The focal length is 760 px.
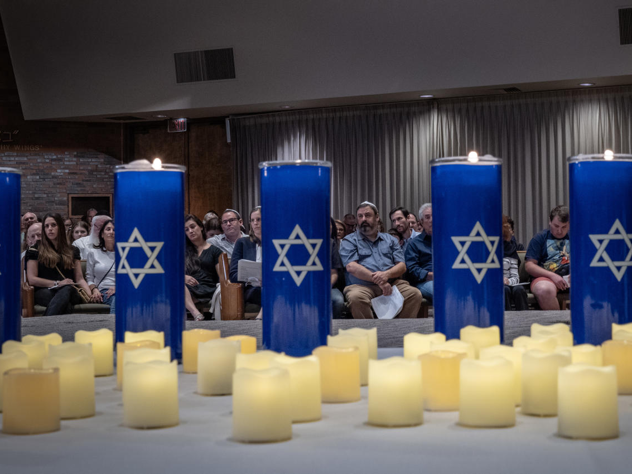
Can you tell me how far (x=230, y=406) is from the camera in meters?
1.10

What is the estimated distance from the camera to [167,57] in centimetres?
990

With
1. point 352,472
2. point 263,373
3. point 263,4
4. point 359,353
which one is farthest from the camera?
point 263,4

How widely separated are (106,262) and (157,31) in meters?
4.66

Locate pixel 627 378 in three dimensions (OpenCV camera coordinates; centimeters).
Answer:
(47, 21, 115)

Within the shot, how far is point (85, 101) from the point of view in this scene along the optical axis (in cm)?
1067

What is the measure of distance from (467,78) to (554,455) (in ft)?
28.4

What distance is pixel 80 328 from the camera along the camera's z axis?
2.07 m

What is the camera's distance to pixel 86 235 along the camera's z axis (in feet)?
27.2

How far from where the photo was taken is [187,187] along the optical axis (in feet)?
39.3

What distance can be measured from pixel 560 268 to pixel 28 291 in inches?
149

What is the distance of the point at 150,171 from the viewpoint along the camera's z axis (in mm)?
1419

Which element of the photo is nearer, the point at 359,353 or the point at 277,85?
the point at 359,353

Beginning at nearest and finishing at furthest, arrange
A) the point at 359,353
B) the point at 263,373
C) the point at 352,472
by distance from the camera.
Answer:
the point at 352,472
the point at 263,373
the point at 359,353

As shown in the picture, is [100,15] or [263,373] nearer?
[263,373]

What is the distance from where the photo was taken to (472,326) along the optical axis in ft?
4.38

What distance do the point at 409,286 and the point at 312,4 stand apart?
458 cm

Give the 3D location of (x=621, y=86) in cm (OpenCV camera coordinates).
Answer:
(384, -189, 956)

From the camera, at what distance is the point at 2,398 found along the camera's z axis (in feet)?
3.38

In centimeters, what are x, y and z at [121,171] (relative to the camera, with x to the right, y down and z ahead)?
(-37, -12, 142)

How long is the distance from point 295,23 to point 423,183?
9.66 ft

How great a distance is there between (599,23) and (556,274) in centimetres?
403

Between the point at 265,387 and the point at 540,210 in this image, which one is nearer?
the point at 265,387
